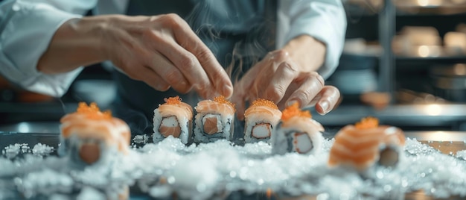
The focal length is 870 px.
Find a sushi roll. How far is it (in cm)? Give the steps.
Location: (367, 145)
Edges: (330, 151), (404, 139)
Size in pixels = sqrt((404 - 330)^2 + (151 - 139)^2) = 75 px
Real size ≈ 4.5 cm
Distance from the camera = focal length * real size / size in pixels = 870 * 4.5 / 75 = 52.2 cm
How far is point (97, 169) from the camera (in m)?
0.52
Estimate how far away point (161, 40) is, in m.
0.67
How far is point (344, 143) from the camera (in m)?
0.52
